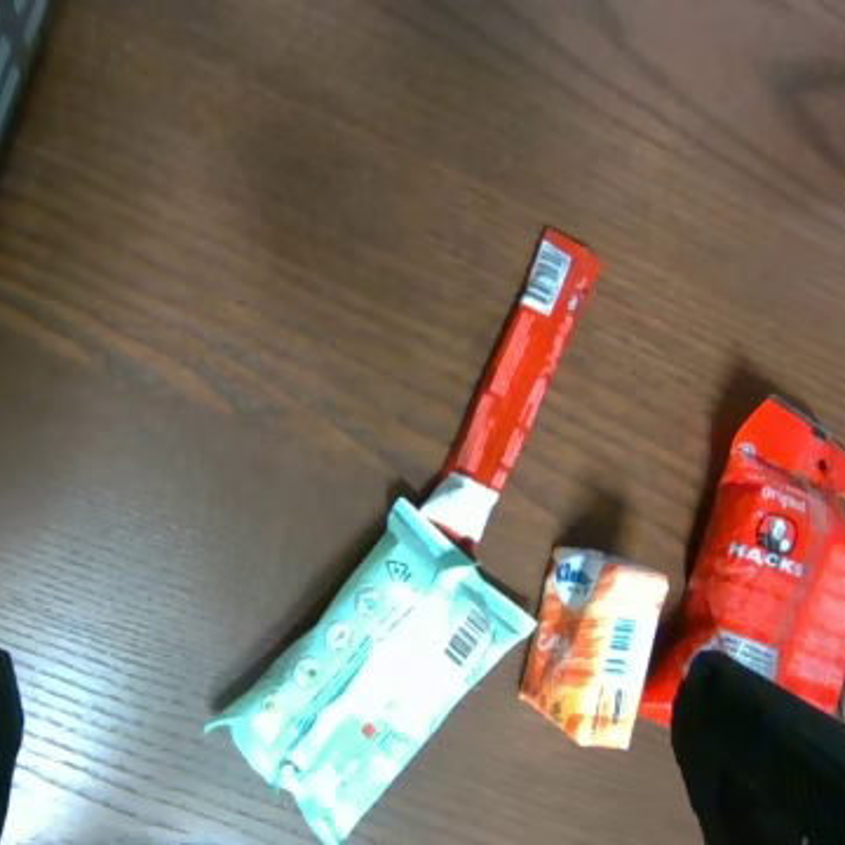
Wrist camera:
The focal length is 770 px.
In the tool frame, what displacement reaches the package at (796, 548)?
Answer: 7.9 inches to the right, 4.8 inches down, 8.0 inches forward.
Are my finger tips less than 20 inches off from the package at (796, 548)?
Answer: Yes.
